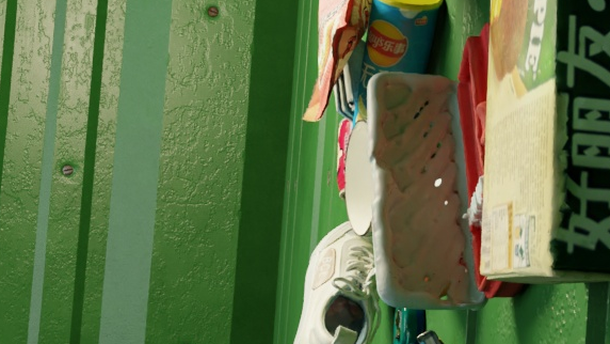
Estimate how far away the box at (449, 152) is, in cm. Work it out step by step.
Edge pixels: (419, 74), (451, 309)
True size: about 16.7 cm
Size in the image = sqrt((451 - 419)^2 + (309 - 74)^2) = 237 px
Focal length: about 980 px
Distance from the camera = focal length * true size / size in the image = 980 * 16.7 / 237 = 69.1 cm
